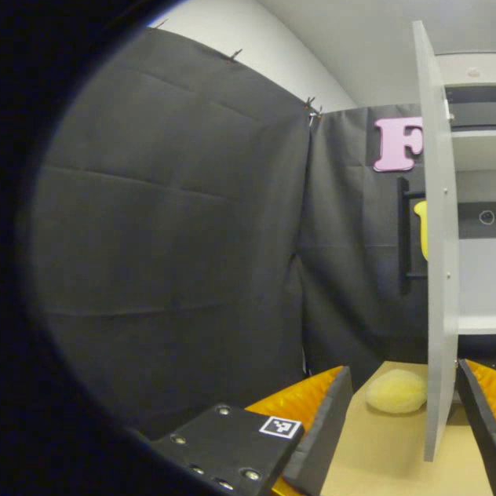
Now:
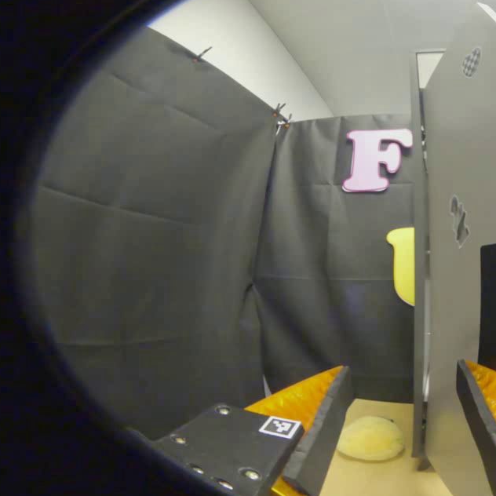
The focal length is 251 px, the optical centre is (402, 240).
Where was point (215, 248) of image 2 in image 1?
[263, 222]
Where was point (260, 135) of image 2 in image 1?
[296, 125]
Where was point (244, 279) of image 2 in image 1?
[288, 249]
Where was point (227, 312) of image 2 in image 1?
[273, 277]
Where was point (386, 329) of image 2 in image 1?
[415, 289]
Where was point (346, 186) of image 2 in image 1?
[377, 166]
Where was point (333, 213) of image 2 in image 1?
[366, 190]
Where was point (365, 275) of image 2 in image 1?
[395, 241]
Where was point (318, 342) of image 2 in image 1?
[353, 303]
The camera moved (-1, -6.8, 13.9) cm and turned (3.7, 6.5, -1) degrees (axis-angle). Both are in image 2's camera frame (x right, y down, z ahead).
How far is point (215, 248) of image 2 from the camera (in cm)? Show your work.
Same point in image 1: (263, 222)
Lens distortion: too large to triangulate
Estimated depth ≈ 68.5 cm
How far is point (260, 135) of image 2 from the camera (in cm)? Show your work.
Same point in image 1: (296, 125)
Lens distortion: too large to triangulate
Estimated depth ≈ 94.6 cm
